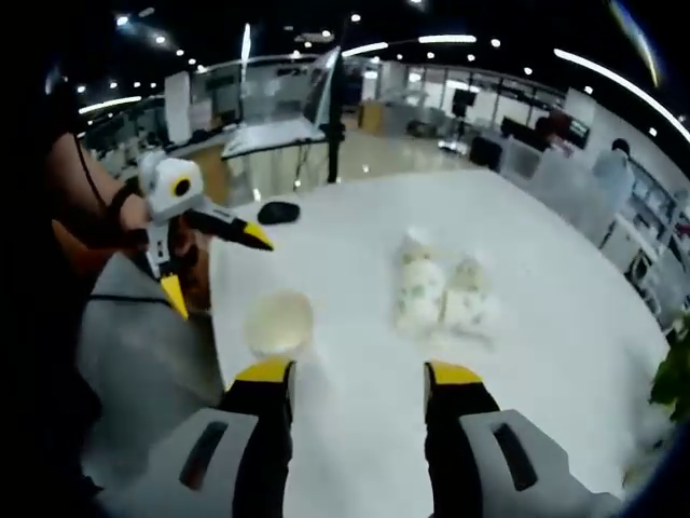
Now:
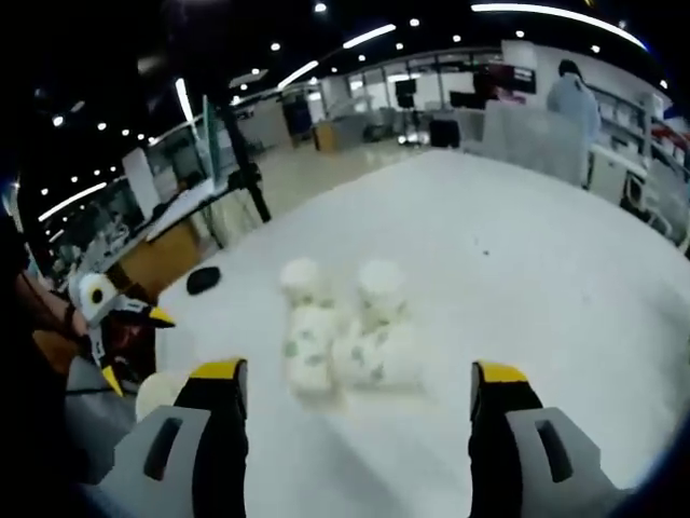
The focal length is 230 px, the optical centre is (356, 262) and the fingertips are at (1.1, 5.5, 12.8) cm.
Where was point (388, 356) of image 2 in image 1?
[486, 310]
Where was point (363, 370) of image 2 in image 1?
[468, 314]
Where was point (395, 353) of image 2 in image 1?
[491, 307]
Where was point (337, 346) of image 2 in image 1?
[451, 295]
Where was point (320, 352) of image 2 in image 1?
[439, 297]
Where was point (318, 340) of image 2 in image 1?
[438, 288]
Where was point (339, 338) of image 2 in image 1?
[451, 290]
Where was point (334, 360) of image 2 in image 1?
[446, 305]
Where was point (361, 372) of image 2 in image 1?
[466, 315]
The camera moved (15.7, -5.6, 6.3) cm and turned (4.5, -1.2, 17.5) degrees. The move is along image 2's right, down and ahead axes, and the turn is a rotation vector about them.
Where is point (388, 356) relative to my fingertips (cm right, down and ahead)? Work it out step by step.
Match in image 1: (486, 310)
Lens distortion: too large to triangulate
Estimated depth: about 18.6 cm
Right of the camera: about 2.8 cm
Down from the camera: about 8.1 cm
Offset = (right, down, depth) - fingertips = (2.8, 8.1, 18.6) - (1.1, 5.5, 12.8) = (1.7, 2.6, 5.8) cm
Between the fingers? no
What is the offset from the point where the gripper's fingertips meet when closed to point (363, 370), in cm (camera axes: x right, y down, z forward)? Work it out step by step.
Match in image 1: (468, 314)
Lens distortion: too large to triangulate
Estimated depth: about 19.1 cm
Right of the camera: about 0.7 cm
Down from the camera: about 9.7 cm
Offset = (right, down, depth) - fingertips = (0.7, 9.7, 19.1) - (1.1, 5.5, 12.8) = (-0.4, 4.2, 6.3) cm
Between the fingers? no
